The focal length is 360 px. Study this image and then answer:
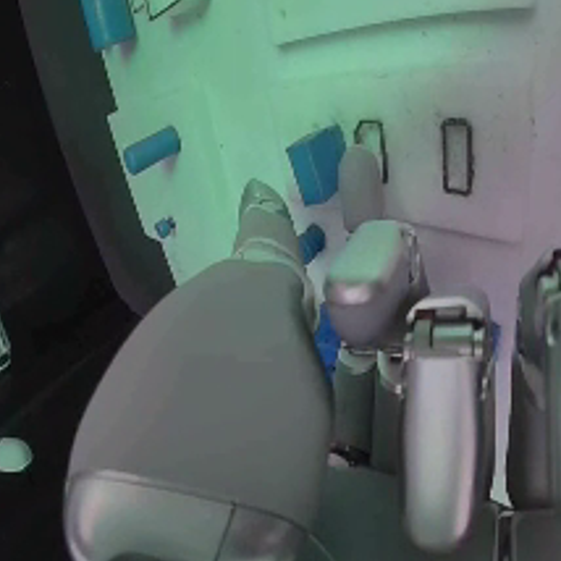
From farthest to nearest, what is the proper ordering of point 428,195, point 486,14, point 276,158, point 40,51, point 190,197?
point 40,51 → point 190,197 → point 276,158 → point 428,195 → point 486,14

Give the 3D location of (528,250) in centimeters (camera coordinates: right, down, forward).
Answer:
(9.2, -0.8, 11.2)

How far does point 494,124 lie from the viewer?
101 mm

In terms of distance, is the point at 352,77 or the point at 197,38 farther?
the point at 197,38

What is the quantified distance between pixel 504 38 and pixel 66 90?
45.6cm

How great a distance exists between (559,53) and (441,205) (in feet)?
0.21

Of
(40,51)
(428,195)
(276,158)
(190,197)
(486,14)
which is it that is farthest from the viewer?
(40,51)

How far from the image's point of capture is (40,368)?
958 millimetres

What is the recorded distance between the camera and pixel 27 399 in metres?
0.88

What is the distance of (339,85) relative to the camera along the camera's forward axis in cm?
13.5

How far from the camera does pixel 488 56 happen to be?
0.09m

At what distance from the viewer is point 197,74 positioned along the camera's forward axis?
0.633ft

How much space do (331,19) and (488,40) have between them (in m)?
0.06

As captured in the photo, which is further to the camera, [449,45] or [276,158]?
[276,158]

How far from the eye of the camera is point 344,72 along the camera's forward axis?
0.13 meters

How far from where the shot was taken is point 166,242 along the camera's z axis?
0.30 m

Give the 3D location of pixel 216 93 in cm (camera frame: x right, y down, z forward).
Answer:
(-3.7, -8.4, 18.9)

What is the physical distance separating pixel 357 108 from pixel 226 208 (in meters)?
0.12

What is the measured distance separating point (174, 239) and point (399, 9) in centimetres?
23.2

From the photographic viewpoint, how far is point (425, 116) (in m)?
0.12

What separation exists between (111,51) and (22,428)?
953 mm

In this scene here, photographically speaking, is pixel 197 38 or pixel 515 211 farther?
pixel 197 38

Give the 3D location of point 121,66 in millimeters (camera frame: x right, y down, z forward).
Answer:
(-129, -134, 249)
